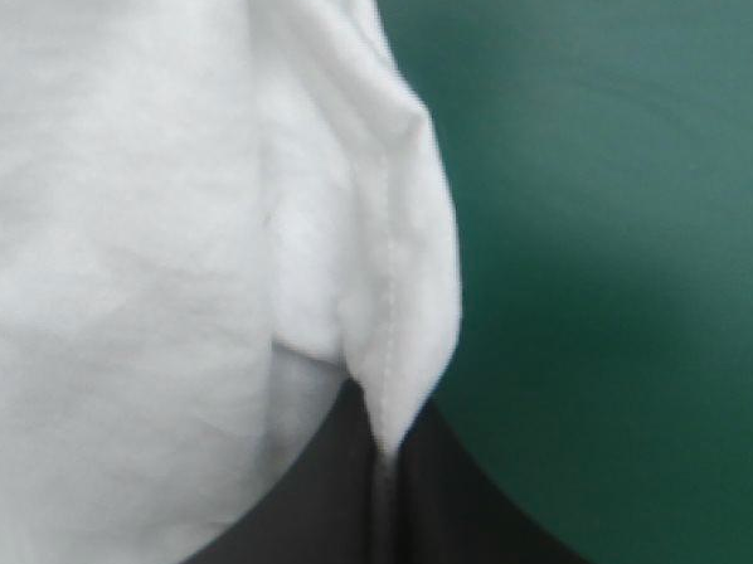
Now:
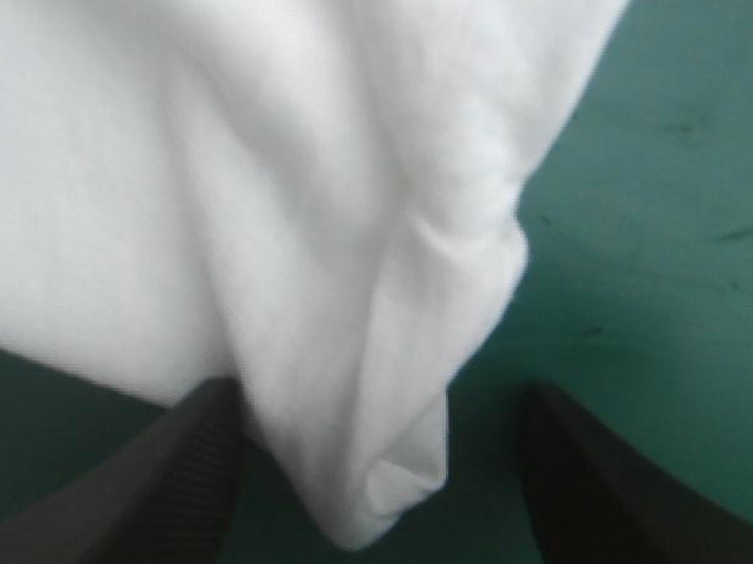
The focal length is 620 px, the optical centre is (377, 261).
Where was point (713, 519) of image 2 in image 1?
on the gripper
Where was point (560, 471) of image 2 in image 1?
on the gripper
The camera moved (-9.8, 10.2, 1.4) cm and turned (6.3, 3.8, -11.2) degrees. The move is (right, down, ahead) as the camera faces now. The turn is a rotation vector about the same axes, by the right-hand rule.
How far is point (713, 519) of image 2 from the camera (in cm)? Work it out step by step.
Same point in image 1: it moves with the camera, so can't triangulate
Depth by eye ≈ 7.5 cm
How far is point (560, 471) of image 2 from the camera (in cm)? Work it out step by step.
Same point in image 1: it moves with the camera, so can't triangulate
Depth by eye ≈ 10.1 cm
